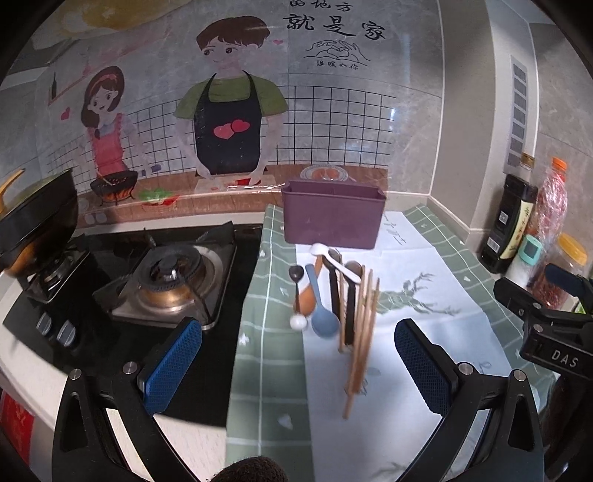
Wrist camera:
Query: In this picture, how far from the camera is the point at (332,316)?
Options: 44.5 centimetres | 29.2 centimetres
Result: 29.2 centimetres
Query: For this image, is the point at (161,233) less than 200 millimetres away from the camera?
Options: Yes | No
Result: No
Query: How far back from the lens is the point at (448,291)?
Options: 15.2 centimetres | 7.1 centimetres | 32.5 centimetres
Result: 32.5 centimetres
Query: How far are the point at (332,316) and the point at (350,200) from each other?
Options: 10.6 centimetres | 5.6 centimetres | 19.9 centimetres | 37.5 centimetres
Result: 19.9 centimetres
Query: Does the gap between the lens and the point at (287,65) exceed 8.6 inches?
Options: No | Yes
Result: Yes
